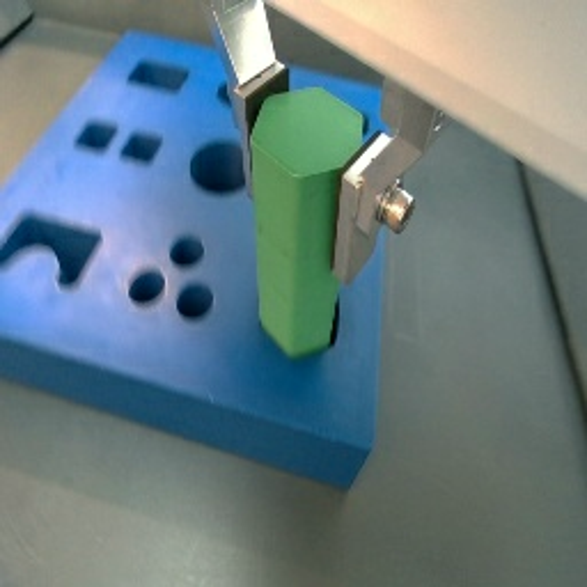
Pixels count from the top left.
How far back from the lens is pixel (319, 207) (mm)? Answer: Approx. 116 millimeters
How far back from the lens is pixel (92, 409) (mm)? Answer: Approx. 200 millimeters
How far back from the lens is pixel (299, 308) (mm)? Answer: Approx. 144 millimeters
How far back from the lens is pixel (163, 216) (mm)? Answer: Approx. 207 millimeters
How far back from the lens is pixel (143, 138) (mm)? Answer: Approx. 244 millimeters
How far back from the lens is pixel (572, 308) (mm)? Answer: Approx. 249 millimeters
